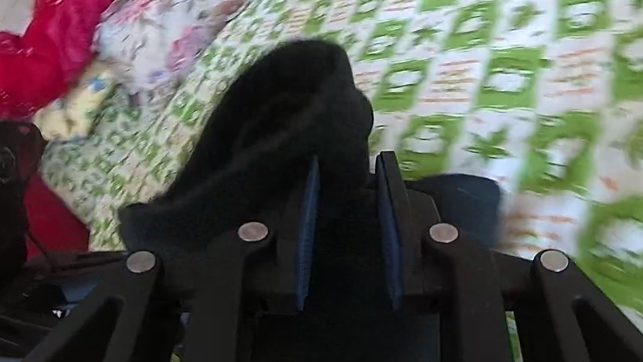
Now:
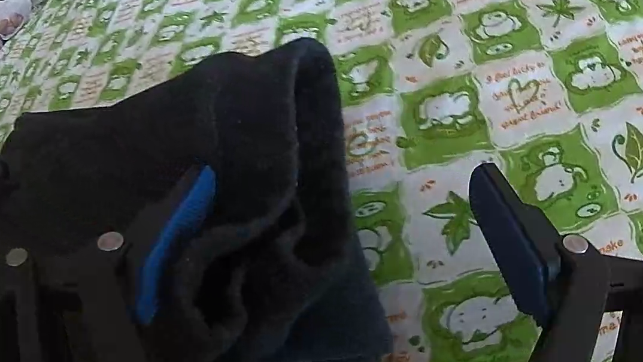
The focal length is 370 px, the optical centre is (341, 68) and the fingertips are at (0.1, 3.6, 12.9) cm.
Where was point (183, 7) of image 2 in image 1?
[396, 14]
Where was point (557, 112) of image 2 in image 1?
out of view
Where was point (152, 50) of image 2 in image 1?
[360, 63]
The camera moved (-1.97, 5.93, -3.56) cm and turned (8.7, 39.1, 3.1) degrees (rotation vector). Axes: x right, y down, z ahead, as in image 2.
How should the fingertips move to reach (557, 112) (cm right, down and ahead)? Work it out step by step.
Match in image 1: out of view, so can't triangulate
Depth: about 14.3 cm
Right of the camera: about 9.6 cm
Down from the camera: about 2.0 cm
From the fingertips = (right, down, depth) - fingertips = (9.6, 2.0, 14.3) - (0.1, 3.6, 12.9) = (9.5, -1.6, 1.4) cm
If I closed now, would that point be between the fingertips? no
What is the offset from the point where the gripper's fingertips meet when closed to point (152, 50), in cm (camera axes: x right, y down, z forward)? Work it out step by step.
Match in image 1: (360, 63)
Lens distortion: large, but it mostly cancels out here
With the camera's turn undone = (360, 63) rotated by (-8.7, -39.1, -3.1) degrees = (70, 135)
Disparity in y = 135 - 50 = 85 px
Pixels from centre = 135 - 68 = 67 px
Depth = (focal length * move down - pixels from centre * move ahead) / disparity = (370 * 5.93 - 67 * (-3.56)) / 85 = (2194.1 - (-238.52)) / 85 = 2432.62 / 85 = 28.6 cm
Right of the camera: about -16.2 cm
Down from the camera: about -1.6 cm
From the fingertips = (right, down, depth) - fingertips = (-16.2, -1.6, 28.6) - (0.1, 3.6, 12.9) = (-16.3, -5.2, 15.7) cm
If I closed now, would that point be between the fingertips? no
